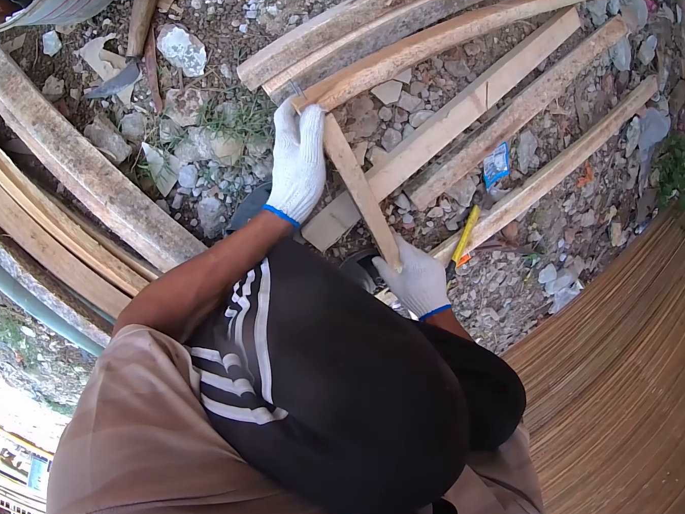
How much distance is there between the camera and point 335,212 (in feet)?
1.757

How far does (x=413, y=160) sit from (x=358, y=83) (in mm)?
199

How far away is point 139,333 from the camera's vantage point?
23.4 cm

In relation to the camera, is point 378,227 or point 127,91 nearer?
point 127,91

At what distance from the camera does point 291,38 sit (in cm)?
31.4

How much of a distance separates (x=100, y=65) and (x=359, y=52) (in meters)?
0.363

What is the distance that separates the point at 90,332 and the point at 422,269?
1.847ft

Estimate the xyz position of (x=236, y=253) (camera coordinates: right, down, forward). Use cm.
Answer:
(-11.6, -0.3, 33.1)

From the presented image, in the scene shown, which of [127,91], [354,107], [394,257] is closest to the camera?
[127,91]

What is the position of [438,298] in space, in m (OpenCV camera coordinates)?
(0.163, 0.071, 0.512)

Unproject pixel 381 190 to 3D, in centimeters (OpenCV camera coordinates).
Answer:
(6.6, -11.2, 51.9)

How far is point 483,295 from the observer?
950 mm

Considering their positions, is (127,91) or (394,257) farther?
(394,257)

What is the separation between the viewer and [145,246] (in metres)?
0.407

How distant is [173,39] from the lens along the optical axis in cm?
29.2

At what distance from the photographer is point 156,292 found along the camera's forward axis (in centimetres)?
28.4

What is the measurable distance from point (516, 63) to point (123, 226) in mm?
720

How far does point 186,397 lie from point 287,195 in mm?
238

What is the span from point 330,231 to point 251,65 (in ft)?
1.005

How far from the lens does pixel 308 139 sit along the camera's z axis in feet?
1.078

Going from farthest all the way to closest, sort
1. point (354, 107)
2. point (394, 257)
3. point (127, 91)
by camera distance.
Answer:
point (394, 257)
point (354, 107)
point (127, 91)

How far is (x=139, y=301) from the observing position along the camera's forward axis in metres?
0.282

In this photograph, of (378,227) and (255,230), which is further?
(378,227)
